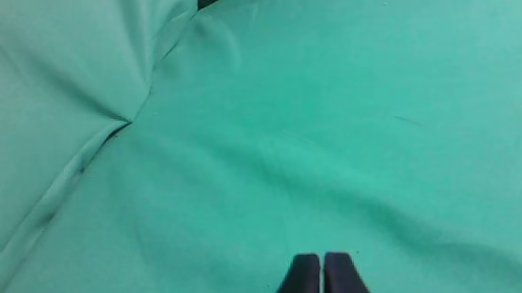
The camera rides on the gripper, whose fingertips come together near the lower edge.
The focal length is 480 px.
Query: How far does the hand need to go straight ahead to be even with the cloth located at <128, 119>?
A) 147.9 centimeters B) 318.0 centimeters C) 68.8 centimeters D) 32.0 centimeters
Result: D)
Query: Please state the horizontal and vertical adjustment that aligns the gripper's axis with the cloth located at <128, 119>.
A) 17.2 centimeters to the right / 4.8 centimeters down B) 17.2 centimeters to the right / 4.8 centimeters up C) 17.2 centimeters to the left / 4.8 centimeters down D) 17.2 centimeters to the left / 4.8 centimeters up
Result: C)
